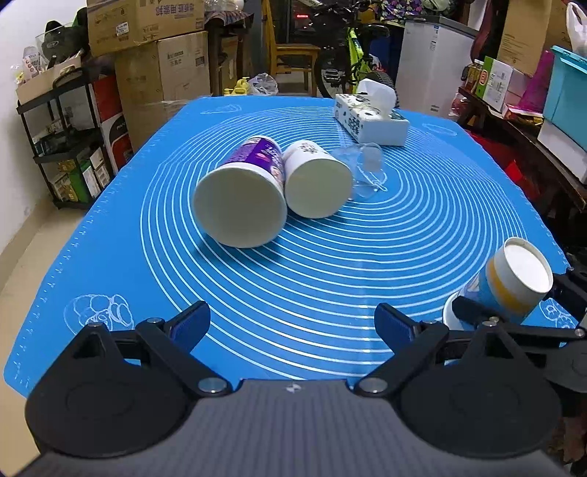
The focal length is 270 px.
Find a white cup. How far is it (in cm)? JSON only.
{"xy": [315, 184], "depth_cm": 25.4}
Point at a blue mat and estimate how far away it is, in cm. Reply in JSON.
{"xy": [330, 275], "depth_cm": 23.0}
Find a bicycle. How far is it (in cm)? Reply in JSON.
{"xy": [352, 48], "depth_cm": 112.5}
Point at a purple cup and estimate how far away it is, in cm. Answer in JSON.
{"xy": [245, 198], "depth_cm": 21.4}
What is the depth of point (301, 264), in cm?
23.8
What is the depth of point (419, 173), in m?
0.361
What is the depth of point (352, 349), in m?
0.183
